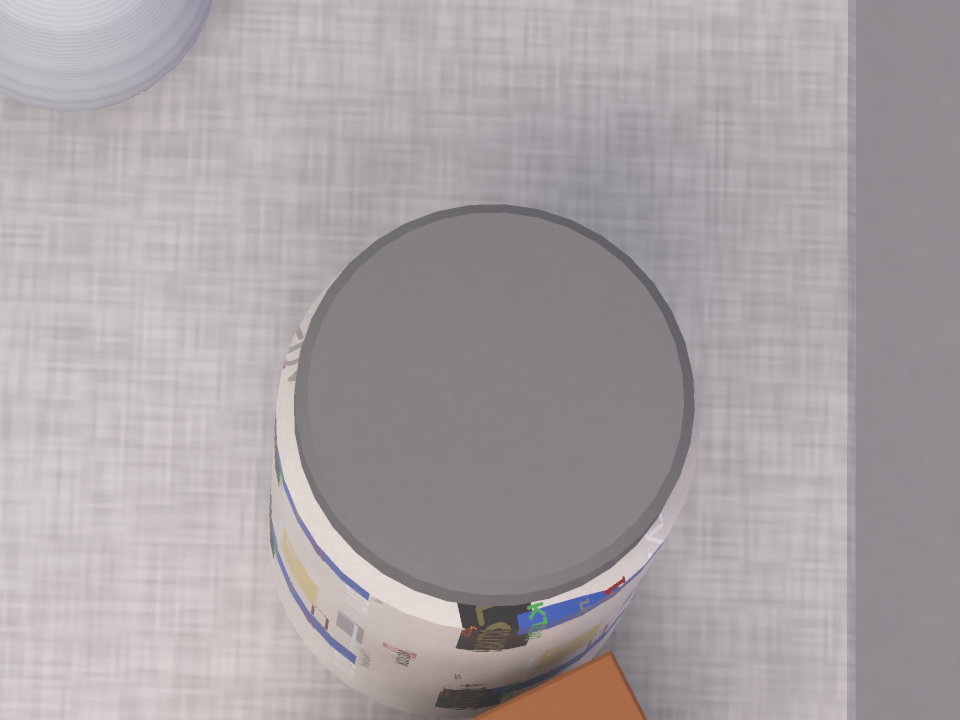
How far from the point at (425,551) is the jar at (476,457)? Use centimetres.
1.8 cm
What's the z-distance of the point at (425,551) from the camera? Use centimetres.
68.0 cm
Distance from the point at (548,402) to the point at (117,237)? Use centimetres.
16.3 cm
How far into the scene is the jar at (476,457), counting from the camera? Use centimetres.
68.4 cm
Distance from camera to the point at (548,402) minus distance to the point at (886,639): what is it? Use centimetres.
-107.2 cm
